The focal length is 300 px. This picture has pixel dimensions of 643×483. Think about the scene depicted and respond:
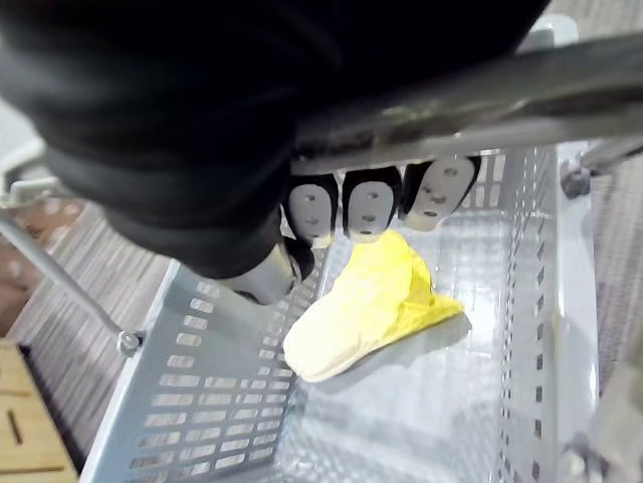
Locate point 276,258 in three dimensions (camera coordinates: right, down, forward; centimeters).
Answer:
(-1.1, 0.1, 8.9)

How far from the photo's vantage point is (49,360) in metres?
1.209

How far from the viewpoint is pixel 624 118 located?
44mm

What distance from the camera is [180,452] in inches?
8.67

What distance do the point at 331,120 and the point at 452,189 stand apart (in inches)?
1.88

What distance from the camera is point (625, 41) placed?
42 millimetres

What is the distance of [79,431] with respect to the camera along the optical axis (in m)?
0.929

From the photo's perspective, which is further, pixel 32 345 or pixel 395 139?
pixel 32 345

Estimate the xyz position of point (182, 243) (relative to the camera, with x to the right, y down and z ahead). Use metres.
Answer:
(-0.028, -0.002, 0.063)

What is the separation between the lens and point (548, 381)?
0.371 ft

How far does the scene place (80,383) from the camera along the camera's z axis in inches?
41.10

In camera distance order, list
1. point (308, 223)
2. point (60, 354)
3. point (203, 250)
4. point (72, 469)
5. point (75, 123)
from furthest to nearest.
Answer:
point (60, 354) → point (72, 469) → point (308, 223) → point (203, 250) → point (75, 123)

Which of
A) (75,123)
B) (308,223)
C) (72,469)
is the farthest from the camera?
(72,469)

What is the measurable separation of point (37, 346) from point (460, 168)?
1.793 metres

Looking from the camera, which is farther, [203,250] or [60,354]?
[60,354]

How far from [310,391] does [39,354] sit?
5.034 feet

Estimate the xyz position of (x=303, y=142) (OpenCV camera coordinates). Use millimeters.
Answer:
(-2, -24, 65)

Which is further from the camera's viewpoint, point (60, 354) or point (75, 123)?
point (60, 354)

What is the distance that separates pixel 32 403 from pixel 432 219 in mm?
1429

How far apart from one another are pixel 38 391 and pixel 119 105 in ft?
5.238

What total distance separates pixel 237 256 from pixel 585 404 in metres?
0.119

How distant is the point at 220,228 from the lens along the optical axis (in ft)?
0.203

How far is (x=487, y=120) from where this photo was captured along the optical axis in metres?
0.051
